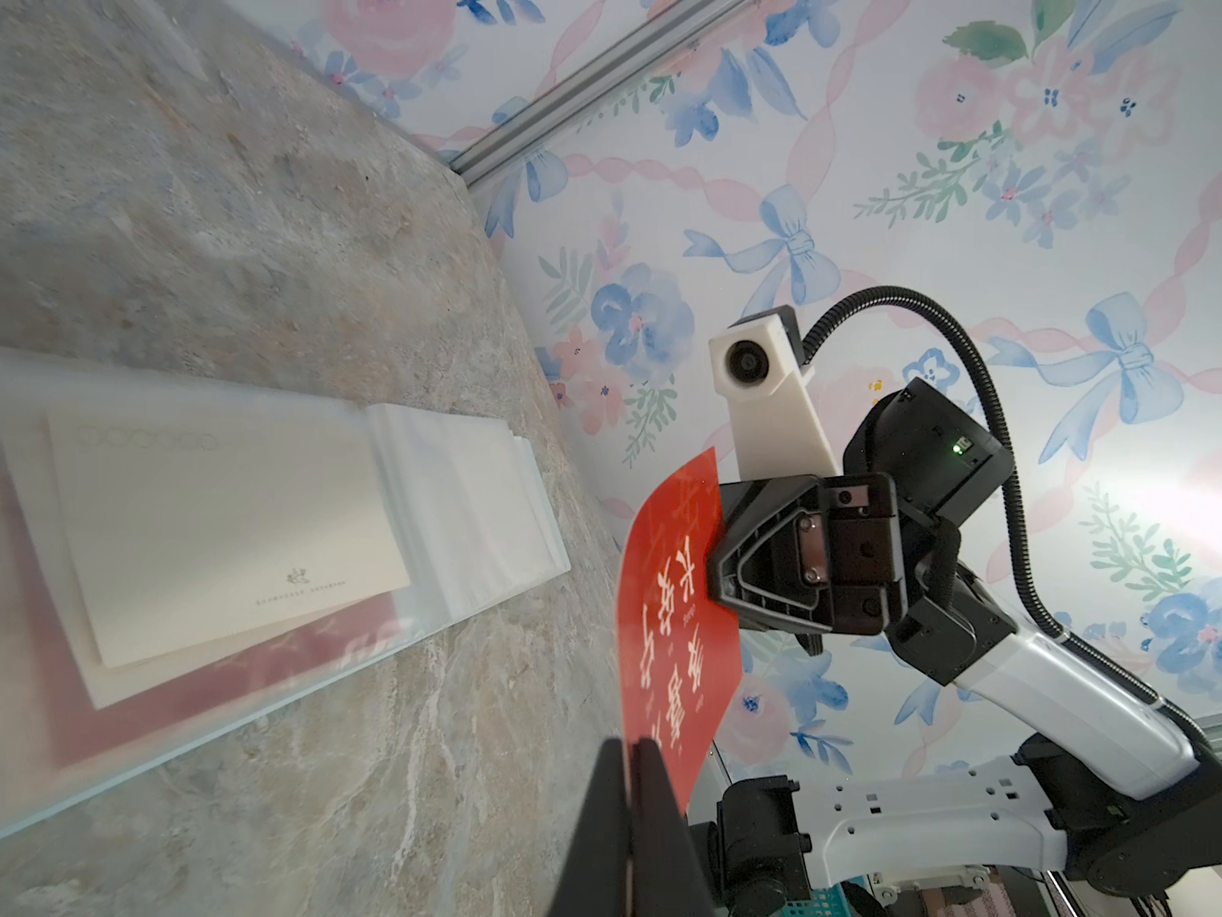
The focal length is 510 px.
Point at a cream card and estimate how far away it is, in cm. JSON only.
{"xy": [221, 510], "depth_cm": 22.2}
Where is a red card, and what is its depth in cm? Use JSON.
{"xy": [678, 632], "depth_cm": 15.4}
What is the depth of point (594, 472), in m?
0.765
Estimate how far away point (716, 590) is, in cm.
18.7
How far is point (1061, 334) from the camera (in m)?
0.603
